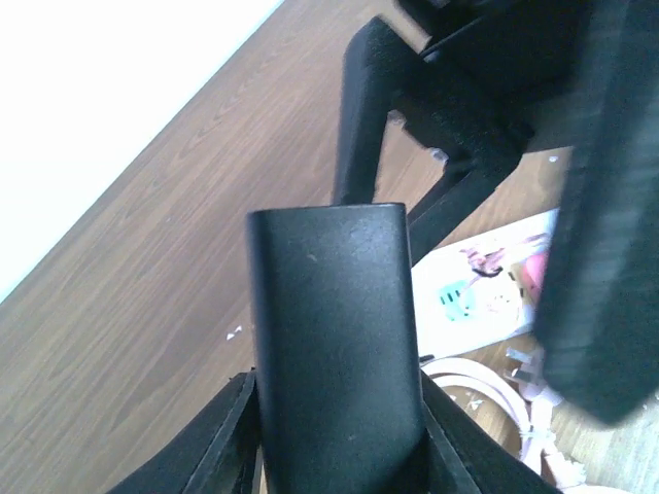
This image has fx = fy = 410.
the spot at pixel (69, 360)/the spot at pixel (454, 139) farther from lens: The spot at pixel (69, 360)
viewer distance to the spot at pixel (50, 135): 43 centimeters
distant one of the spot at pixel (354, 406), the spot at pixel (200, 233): The spot at pixel (200, 233)
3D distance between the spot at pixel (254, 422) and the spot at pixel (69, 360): 39 centimeters
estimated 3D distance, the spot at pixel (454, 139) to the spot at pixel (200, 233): 35 centimeters
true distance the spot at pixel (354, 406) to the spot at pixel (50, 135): 50 centimeters
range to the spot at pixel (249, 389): 8 centimeters
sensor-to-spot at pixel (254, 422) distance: 8 centimeters
